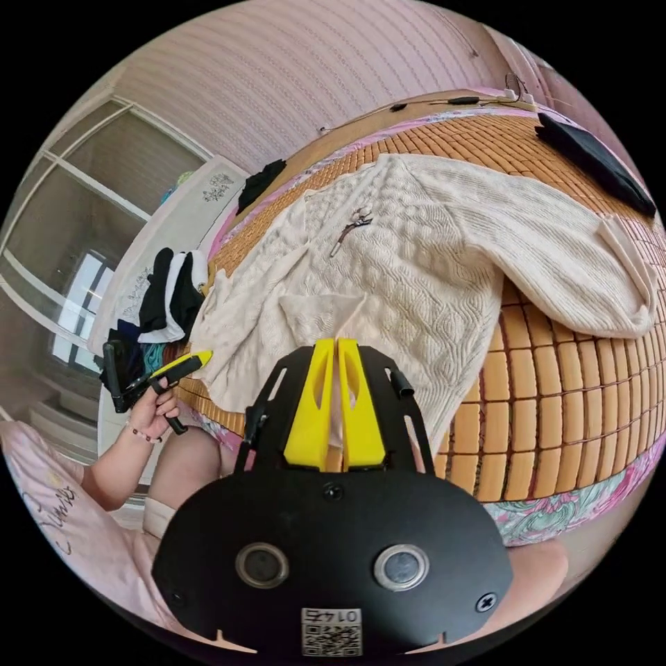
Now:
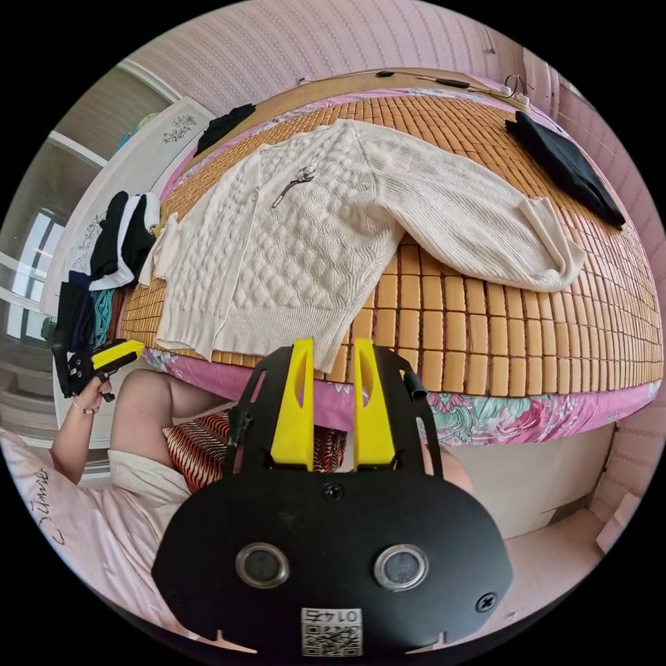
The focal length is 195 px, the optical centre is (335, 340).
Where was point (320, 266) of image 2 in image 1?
[407, 330]
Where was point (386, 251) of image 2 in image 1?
[492, 306]
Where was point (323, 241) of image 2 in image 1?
[405, 295]
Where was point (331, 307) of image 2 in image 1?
[430, 387]
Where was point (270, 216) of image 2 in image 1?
[329, 267]
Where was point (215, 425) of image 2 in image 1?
hidden
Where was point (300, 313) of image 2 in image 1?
hidden
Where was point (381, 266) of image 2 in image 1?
[490, 328]
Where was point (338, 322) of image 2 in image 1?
[439, 407]
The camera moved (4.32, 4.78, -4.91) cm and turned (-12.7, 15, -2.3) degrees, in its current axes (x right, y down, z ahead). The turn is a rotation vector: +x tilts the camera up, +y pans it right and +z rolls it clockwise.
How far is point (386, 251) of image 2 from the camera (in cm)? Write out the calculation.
Same point in image 1: (492, 306)
Lens distortion: too large to triangulate
Estimated depth ≈ 22.0 cm
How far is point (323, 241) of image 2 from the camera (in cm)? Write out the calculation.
Same point in image 1: (405, 295)
Lens distortion: too large to triangulate
Estimated depth ≈ 24.8 cm
